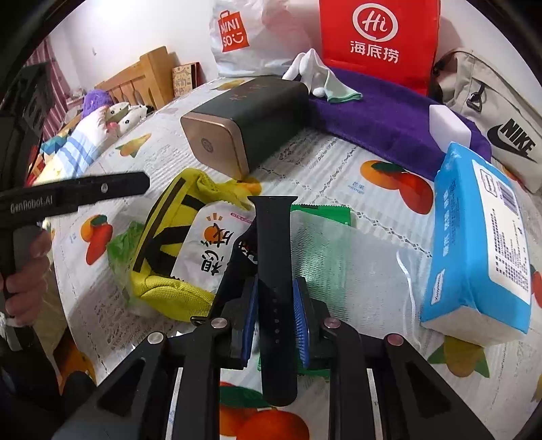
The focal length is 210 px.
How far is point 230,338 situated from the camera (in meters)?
0.071

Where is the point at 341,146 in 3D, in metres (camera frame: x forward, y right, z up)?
(0.212, 0.074, 0.094)

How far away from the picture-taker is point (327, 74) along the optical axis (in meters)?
0.250

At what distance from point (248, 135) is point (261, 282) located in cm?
12.1

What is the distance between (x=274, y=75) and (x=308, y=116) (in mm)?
266

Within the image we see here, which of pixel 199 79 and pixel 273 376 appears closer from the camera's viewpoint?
pixel 273 376

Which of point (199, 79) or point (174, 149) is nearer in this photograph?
point (174, 149)

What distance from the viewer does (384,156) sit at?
195mm

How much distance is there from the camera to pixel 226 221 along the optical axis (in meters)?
0.132

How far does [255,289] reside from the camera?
4.08 inches

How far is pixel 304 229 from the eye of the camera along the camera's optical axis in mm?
147

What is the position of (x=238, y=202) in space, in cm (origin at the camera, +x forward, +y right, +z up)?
(15.0, -2.7, 2.0)

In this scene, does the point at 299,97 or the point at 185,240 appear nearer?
the point at 185,240

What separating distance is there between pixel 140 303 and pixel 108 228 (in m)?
0.122

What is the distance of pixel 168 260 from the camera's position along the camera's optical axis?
0.360 feet

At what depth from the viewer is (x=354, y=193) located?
0.580ft

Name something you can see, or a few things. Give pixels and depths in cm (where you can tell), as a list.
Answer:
- clear mesh bag (352, 267)
- white orange-print snack packet (206, 244): 12.2 cm
- black watch strap (274, 237): 12.3 cm
- green packet (325, 213): 15.6 cm
- yellow pouch (169, 237): 11.8 cm

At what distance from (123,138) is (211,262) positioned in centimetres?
38.1
